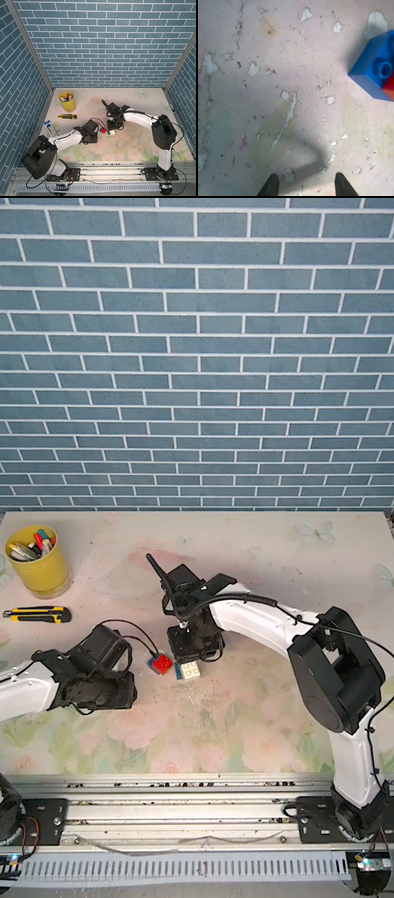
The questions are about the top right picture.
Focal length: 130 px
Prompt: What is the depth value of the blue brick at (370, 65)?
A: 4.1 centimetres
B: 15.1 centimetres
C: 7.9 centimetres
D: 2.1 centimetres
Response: C

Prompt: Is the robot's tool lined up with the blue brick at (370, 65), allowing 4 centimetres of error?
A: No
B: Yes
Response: A

